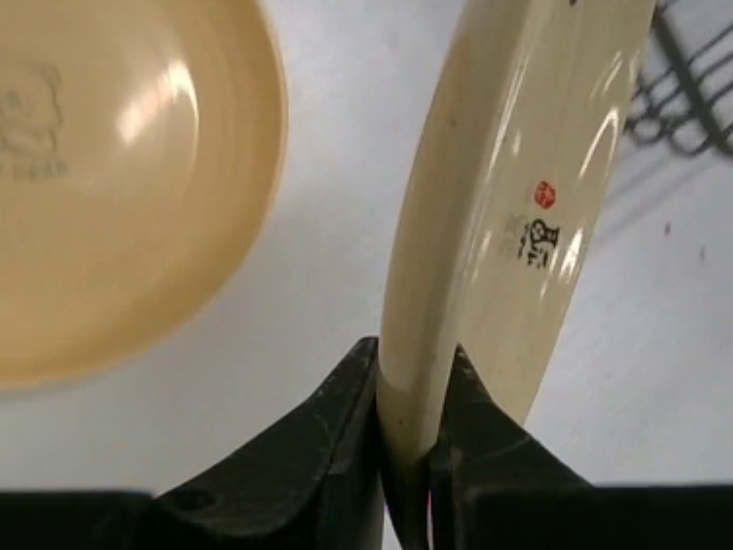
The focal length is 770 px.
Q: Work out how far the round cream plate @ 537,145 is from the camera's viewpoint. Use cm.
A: About 18.6 centimeters.
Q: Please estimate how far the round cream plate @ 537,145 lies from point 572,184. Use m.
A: About 0.022 meters.
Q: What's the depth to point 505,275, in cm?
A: About 19.5 centimeters.
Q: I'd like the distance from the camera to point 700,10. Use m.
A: About 0.396 meters.
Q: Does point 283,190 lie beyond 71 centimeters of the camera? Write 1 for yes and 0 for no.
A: 0
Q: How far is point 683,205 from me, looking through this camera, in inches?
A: About 15.4 inches.
